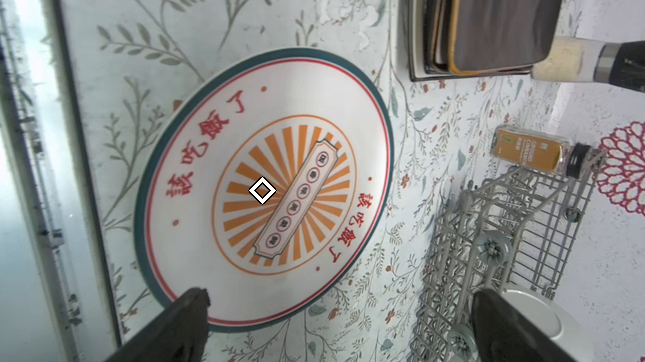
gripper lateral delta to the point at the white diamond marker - left: 5 cm
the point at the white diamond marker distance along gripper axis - 8 cm
